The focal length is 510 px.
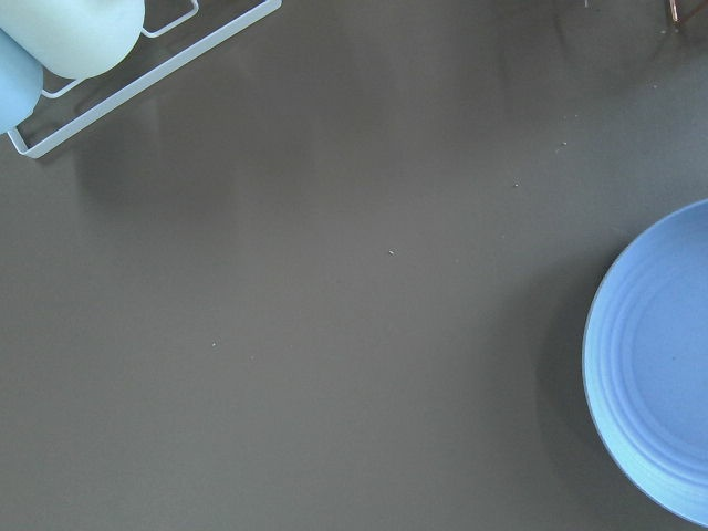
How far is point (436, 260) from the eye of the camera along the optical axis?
14.88 inches

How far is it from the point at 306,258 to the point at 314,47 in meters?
0.159

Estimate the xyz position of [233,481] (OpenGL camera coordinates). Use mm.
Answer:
(-89, -158, -381)

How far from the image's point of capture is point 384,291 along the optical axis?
379 millimetres

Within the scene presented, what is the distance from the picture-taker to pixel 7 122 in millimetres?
314

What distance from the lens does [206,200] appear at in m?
0.388

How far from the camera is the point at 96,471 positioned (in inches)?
15.20

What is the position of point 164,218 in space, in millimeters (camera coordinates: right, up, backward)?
(-144, 38, -389)

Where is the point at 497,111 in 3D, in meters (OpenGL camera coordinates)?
(0.105, 0.116, -0.379)

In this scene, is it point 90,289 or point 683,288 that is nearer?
point 683,288

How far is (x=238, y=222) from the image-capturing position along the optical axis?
1.267 feet

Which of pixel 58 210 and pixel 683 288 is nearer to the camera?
pixel 683 288

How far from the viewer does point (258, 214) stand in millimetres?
386

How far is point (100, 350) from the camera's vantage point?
1.275ft

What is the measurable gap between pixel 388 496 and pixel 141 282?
24.3 centimetres

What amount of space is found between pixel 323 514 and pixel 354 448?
0.054 meters

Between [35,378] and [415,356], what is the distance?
0.945 feet

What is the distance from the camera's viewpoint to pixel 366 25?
0.386m

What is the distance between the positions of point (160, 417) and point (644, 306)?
36.2 centimetres

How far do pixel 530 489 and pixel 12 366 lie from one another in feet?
1.305
